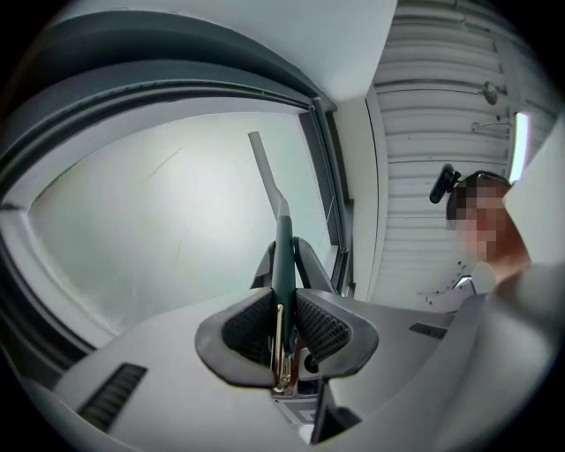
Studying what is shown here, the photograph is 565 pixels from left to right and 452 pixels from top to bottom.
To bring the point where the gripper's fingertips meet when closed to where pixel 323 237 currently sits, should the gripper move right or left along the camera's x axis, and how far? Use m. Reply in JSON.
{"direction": "right", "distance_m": 0.222}

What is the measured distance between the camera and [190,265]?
182 millimetres

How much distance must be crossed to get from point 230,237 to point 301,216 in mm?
321

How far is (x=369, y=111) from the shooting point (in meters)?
0.832

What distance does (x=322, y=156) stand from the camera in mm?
533

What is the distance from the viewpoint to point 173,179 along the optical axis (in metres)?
0.157

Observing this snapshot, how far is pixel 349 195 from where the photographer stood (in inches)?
52.68

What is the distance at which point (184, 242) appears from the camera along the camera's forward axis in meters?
0.176

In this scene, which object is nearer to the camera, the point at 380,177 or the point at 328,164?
the point at 328,164

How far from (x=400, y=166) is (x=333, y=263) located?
1343 millimetres

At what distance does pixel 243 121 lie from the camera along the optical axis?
25.8 centimetres

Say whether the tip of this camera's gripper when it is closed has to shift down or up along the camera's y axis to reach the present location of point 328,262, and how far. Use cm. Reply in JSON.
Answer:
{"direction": "down", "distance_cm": 17.8}

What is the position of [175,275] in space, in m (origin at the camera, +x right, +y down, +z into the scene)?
(-0.161, 0.078, 0.161)

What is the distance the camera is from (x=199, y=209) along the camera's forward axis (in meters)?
0.197

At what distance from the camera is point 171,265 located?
15.8cm

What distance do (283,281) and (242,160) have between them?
263mm

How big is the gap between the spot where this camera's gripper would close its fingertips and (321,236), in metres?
0.634

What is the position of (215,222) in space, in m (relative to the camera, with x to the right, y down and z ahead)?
(-0.119, -0.002, 0.222)

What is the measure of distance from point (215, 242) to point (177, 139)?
0.182m

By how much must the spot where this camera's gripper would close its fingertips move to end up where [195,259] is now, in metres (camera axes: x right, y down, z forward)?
(-0.150, 0.005, 0.080)

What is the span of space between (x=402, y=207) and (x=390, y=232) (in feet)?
1.392

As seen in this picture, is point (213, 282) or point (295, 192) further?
point (295, 192)

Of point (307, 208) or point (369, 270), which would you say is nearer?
point (307, 208)

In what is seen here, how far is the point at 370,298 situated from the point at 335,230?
3108 millimetres

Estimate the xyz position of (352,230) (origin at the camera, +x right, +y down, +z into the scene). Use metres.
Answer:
(0.892, 0.089, 1.586)

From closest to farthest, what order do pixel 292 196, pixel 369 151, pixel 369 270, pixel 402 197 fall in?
pixel 292 196
pixel 369 151
pixel 402 197
pixel 369 270

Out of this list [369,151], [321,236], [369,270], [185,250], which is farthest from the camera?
[369,270]
